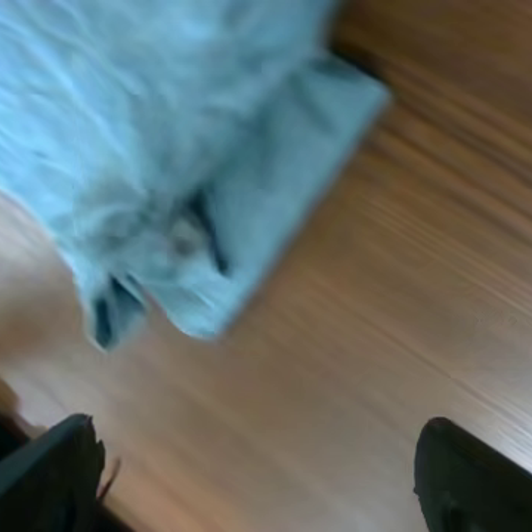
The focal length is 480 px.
Looking at this frame, how far are the fingertips from the blue fabric at x=116, y=105 in inches? A rough figure will do.
Answer: 7 inches in a straight line.
